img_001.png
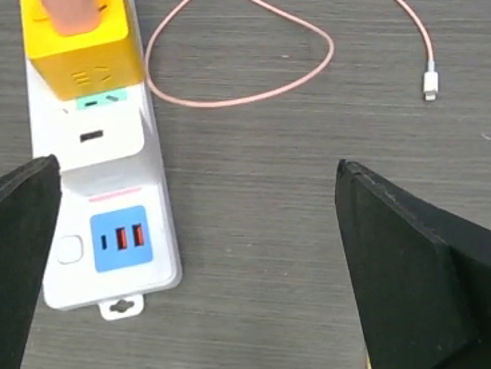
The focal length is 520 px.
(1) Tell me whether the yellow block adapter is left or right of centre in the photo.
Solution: Left.
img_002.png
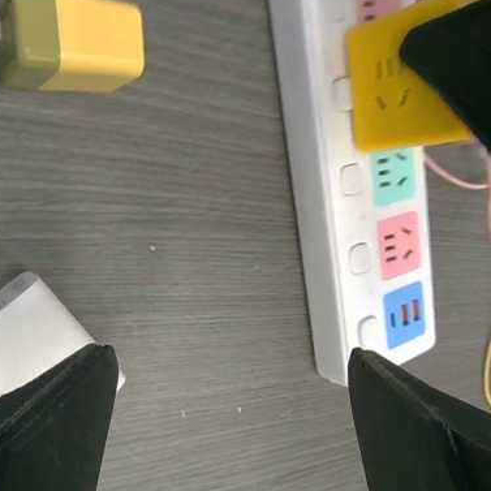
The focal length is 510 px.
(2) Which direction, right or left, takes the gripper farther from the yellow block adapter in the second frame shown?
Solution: Right.
